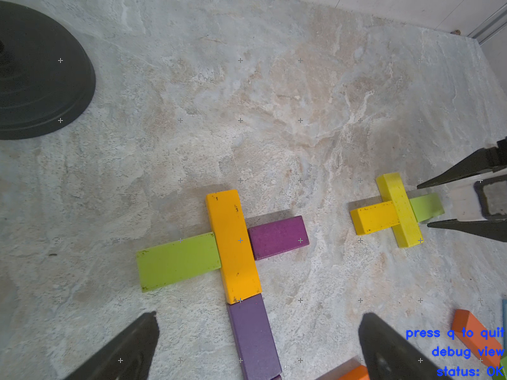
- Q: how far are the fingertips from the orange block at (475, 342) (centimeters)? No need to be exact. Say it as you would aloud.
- thirty-one centimetres
